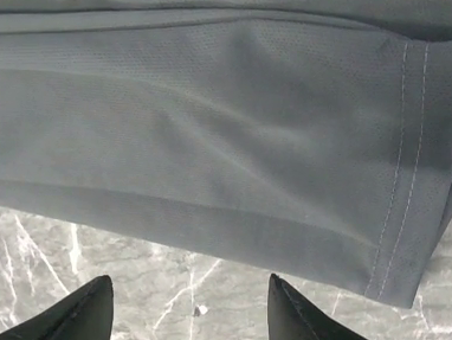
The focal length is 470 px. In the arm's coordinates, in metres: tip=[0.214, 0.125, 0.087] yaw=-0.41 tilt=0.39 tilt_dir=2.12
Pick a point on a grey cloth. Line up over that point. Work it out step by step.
Grey cloth: at (288, 109)
Going straight down, the gripper lands at: (249, 171)
Error right in the image: about 0.014 m
Error up in the image: about 0.031 m
Image right, in the arm's axes = (cos(yaw), sin(yaw)) = (cos(-0.41), sin(-0.41)) = (0.917, -0.399)
Image up, in the arm's axes = (-sin(yaw), cos(yaw)) = (0.399, 0.917)
Move = error right * image right + error up * image up = 0.014 * (0.917, -0.399) + 0.031 * (0.399, 0.917) = (0.025, 0.023) m
New position = tip + move = (0.214, 0.125) + (0.025, 0.023) = (0.239, 0.148) m
Length of the move = sqrt(0.025^2 + 0.023^2) = 0.034 m
Lined up to begin with (within 0.02 m)? 0.034 >= 0.02, so no
